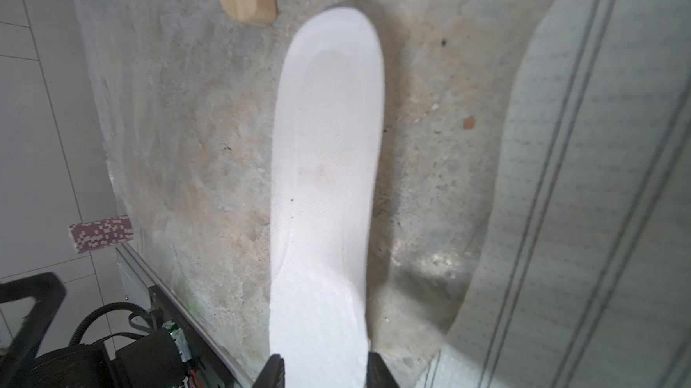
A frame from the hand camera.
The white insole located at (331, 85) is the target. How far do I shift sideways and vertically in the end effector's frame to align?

0.003 m to the right, 0.084 m up

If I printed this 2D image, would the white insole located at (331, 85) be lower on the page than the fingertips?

No

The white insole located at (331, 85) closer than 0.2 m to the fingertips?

Yes

